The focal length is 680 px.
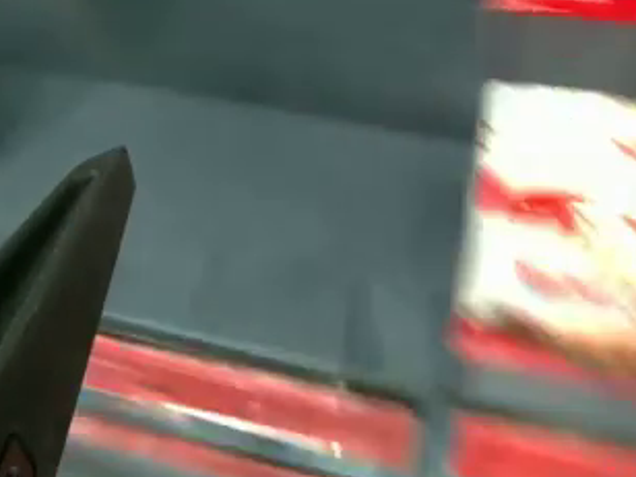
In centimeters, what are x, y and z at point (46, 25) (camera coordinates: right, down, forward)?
(-17.6, -13.8, 43.5)

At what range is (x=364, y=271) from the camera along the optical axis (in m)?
0.341

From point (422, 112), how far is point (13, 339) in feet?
1.048

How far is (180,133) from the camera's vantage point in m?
0.388

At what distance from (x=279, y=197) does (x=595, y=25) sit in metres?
0.213

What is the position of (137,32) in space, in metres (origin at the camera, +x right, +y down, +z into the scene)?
(-0.115, -0.132, 0.425)

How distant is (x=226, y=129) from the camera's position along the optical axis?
0.386 m

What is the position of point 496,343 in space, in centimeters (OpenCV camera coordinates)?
(8.5, 4.9, 31.9)

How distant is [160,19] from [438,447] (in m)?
0.305

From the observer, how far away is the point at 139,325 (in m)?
0.343

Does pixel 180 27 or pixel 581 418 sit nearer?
pixel 581 418

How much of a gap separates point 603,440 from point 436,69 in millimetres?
218

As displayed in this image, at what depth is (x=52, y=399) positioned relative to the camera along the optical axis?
94 millimetres

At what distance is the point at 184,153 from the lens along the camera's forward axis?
0.381m

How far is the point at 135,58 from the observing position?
415mm

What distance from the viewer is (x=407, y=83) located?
38.7 cm

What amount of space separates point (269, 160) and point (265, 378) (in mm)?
119

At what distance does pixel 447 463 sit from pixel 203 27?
0.954ft

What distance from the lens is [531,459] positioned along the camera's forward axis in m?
0.312
